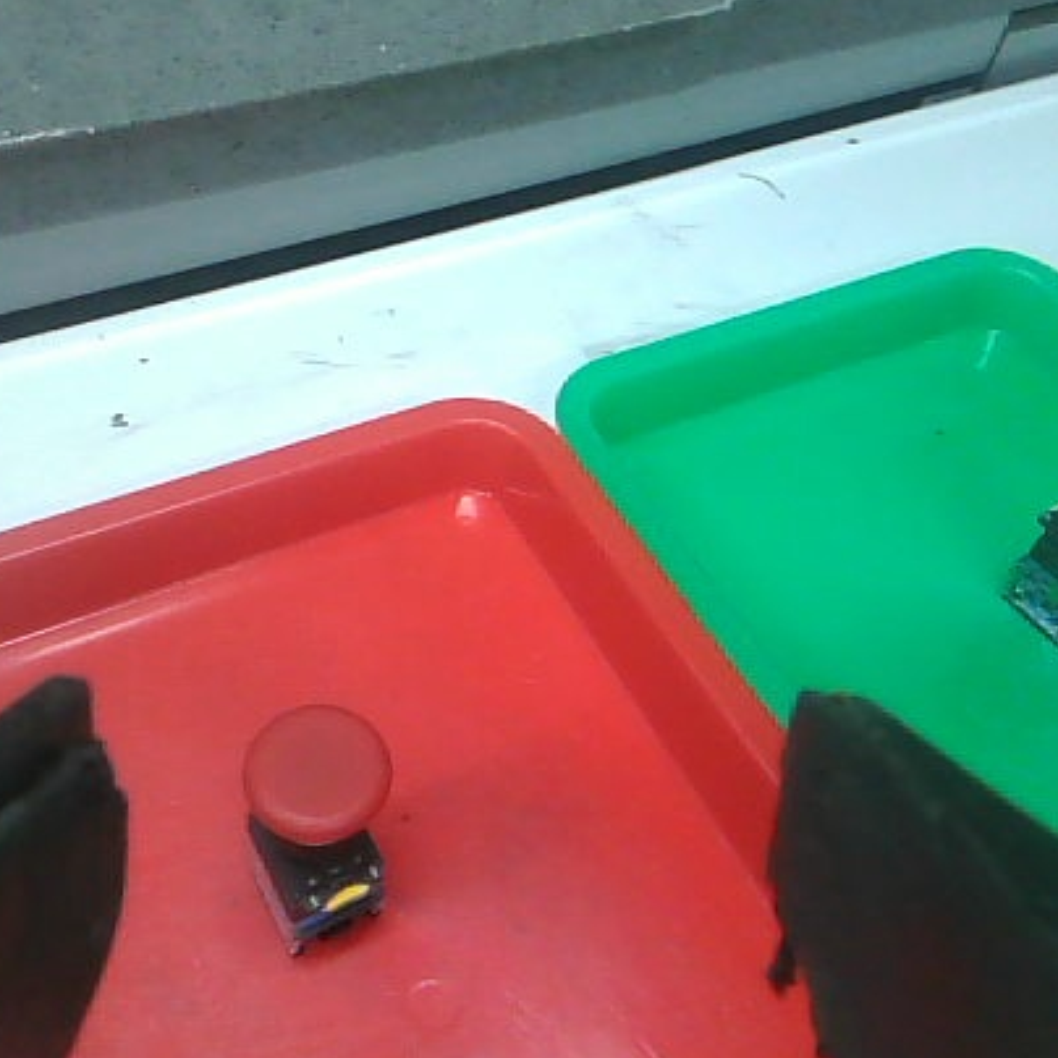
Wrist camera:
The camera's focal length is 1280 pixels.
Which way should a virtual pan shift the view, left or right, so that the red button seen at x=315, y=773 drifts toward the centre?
Left.

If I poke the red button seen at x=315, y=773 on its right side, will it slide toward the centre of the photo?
No.

